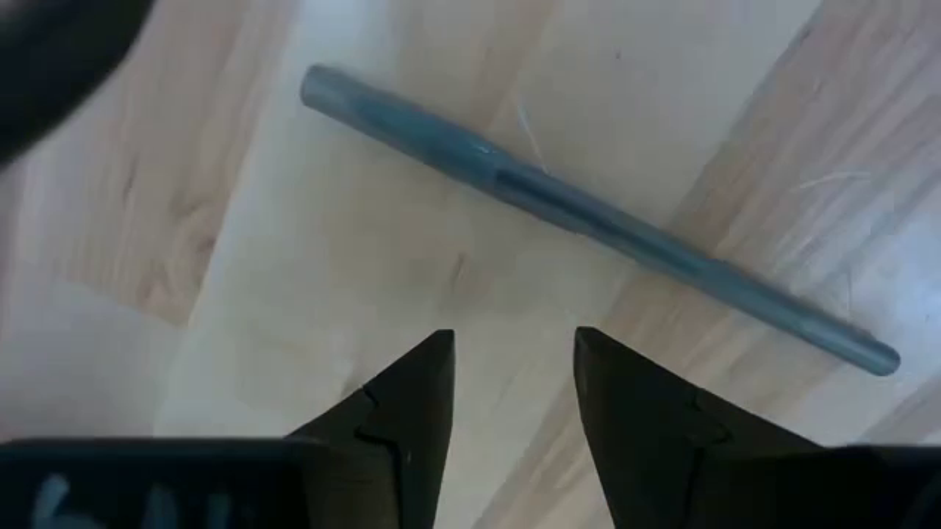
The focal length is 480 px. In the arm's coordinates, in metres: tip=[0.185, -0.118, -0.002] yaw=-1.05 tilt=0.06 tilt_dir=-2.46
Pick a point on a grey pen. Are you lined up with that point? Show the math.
Grey pen: at (588, 215)
Spot straight below the gripper: (512, 319)
Offset right in the picture: about 0.017 m
Offset up in the picture: about 0.028 m
Picture right, in the arm's axes = (cos(yaw), sin(yaw)) = (cos(-1.05), sin(-1.05)) = (0.498, -0.867)
Picture up, in the arm's axes = (-sin(yaw), cos(yaw)) = (0.867, 0.498)
Move = offset right * picture right + offset up * picture up = 0.017 * (0.498, -0.867) + 0.028 * (0.867, 0.498) = (0.033, -0.001) m
Goal = tip + move = (0.185, -0.118) + (0.033, -0.001) = (0.218, -0.119) m
Distance to move = sqrt(0.033^2 + (-0.001)^2) = 0.033 m
Lined up (within 0.02 m)? 0.033 >= 0.02, so no
